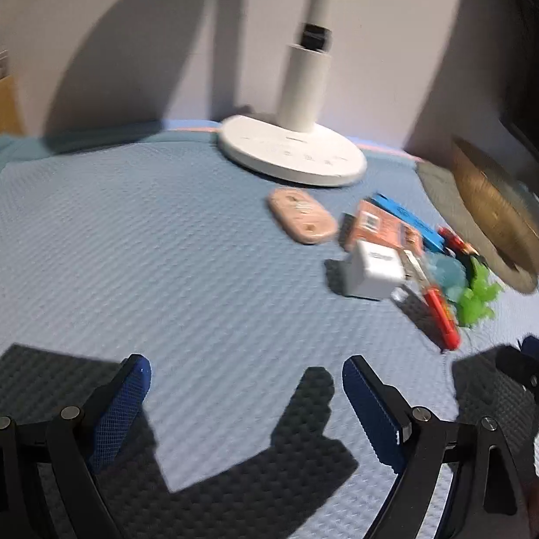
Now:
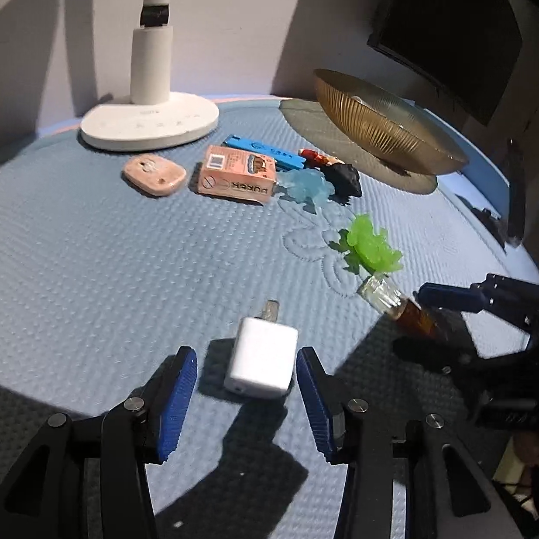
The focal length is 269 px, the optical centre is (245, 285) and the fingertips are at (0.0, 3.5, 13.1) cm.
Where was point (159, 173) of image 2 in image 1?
[309, 217]
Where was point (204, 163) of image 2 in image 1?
[358, 220]
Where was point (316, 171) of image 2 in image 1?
[456, 260]
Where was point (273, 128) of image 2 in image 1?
[411, 193]
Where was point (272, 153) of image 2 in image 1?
[417, 225]
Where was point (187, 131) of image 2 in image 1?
[335, 174]
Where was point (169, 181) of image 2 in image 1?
[320, 231]
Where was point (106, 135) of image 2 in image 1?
[250, 151]
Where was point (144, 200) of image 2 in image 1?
[289, 242]
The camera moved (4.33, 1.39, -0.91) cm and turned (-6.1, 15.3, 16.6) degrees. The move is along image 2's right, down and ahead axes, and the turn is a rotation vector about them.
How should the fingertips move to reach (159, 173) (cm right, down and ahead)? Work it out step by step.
Same point in image 1: (309, 217)
Lens distortion: too large to triangulate
Depth by eye ≈ 18.0 cm
Right of the camera ≈ -6.4 cm
Down from the camera ≈ -8.2 cm
Offset = (right, down, depth) − fingertips = (-6.4, -8.2, 18.0) − (0.0, 3.5, 13.1) = (-6.4, -11.7, 4.9) cm
Between the fingers? no
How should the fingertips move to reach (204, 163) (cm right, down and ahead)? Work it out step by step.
Same point in image 1: (358, 220)
Lens distortion: too large to triangulate
Depth by eye ≈ 18.1 cm
Right of the camera ≈ -2.9 cm
Down from the camera ≈ -8.9 cm
Offset = (right, down, depth) − fingertips = (-2.9, -8.9, 18.1) − (0.0, 3.5, 13.1) = (-2.9, -12.4, 5.0) cm
Between the fingers? no
